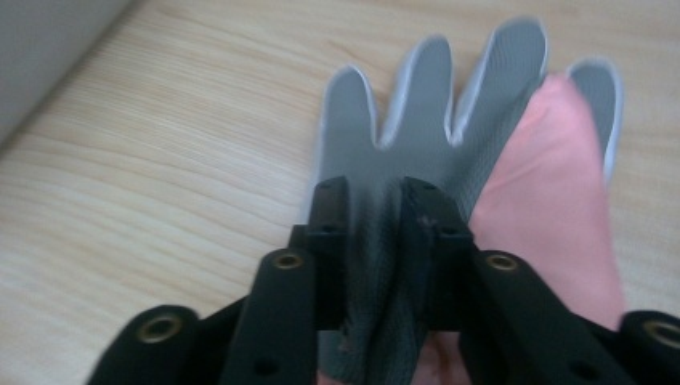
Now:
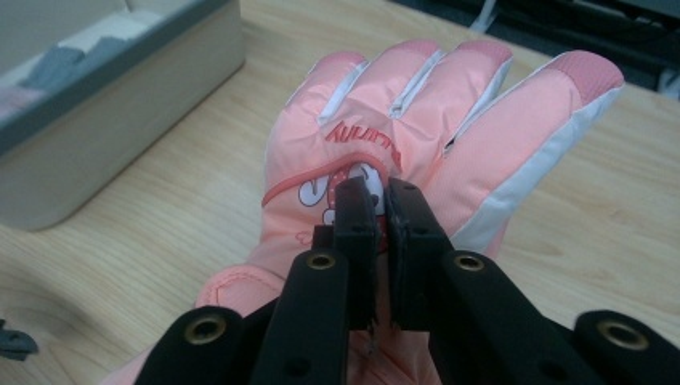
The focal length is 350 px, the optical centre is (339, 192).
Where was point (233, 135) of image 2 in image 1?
[169, 60]
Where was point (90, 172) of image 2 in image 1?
out of view
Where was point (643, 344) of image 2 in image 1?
on the gripper
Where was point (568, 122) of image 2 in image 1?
moved
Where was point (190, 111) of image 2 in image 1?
[102, 40]
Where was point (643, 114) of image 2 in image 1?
out of view
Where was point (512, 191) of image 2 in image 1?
moved
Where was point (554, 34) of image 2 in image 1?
out of view
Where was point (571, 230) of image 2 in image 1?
out of view
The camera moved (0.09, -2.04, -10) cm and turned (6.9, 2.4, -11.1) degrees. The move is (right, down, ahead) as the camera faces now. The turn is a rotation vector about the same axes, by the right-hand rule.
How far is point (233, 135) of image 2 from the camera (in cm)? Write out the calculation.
Same point in image 1: (169, 60)
Lens distortion: small
Corrected for the turn = (169, 60) rotated by (-6.9, -2.4, 11.1) degrees = (182, 74)
Parallax in y = 74 - 135 = -61 px
Pixels from centre = 74 - 192 = -118 px
Depth = (focal length × move down - pixels from centre × move ahead) / parallax = (350 × (-2.04) - (-118) × (-10)) / (-61) = (-714 - 1180) / (-61) = -1894 / (-61) = 31.0 cm
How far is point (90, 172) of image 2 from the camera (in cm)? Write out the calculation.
Same point in image 1: out of view, so can't triangulate
Depth ≈ 24.5 cm
